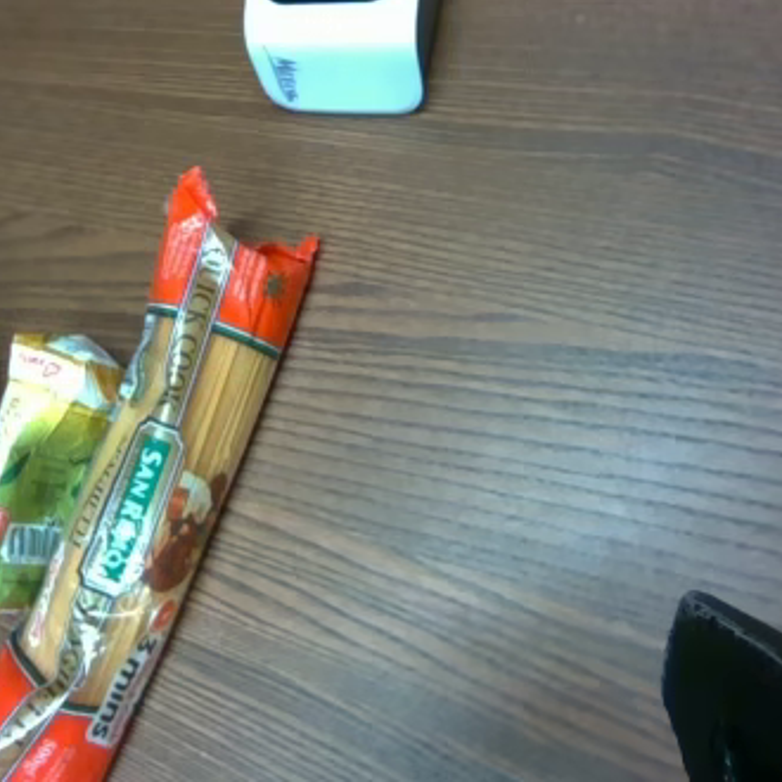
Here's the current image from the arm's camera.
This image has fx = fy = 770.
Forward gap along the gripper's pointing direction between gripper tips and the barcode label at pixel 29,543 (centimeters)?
22.8 centimeters more.

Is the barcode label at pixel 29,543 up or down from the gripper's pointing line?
It's down in the gripper's frame.

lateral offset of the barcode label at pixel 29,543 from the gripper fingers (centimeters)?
It's 12.8 centimeters to the left.

